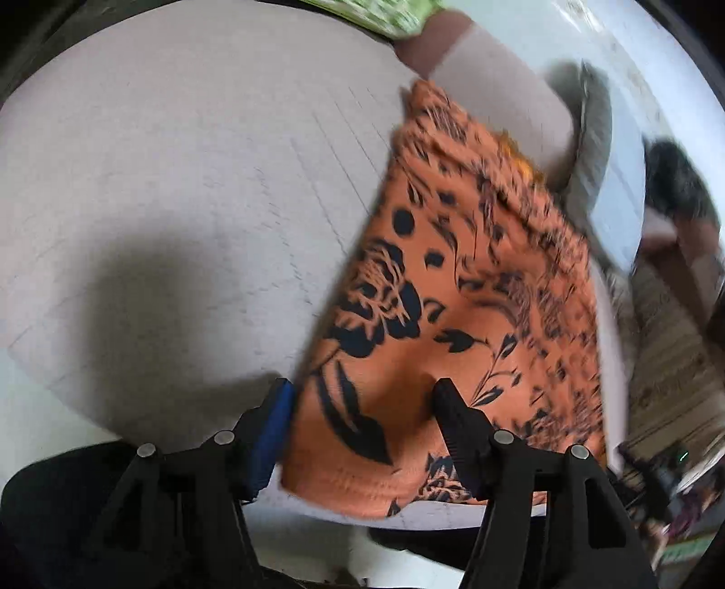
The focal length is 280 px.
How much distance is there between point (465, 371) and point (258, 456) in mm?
112

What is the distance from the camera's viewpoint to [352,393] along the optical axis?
11.3cm

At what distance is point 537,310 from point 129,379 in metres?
0.31

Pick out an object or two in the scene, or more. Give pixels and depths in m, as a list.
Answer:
- pale quilted bed cover (181,181): 0.116 m

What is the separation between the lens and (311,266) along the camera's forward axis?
0.463ft

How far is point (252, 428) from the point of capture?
7.8 cm

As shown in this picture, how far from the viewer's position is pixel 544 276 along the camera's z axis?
0.28 meters

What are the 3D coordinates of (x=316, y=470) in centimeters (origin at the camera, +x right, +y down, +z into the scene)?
(-1.8, 6.2, 9.5)

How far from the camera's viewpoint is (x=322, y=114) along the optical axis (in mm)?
191

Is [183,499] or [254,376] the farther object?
[254,376]

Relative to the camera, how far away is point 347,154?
0.18m

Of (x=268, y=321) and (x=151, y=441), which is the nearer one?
(x=151, y=441)

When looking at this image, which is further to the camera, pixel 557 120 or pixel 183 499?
pixel 557 120

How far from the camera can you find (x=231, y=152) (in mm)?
137

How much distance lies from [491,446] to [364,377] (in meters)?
0.06

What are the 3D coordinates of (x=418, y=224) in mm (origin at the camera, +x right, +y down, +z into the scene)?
(38, -58, 180)

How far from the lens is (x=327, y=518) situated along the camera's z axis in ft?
0.34

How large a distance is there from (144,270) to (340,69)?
0.32 meters
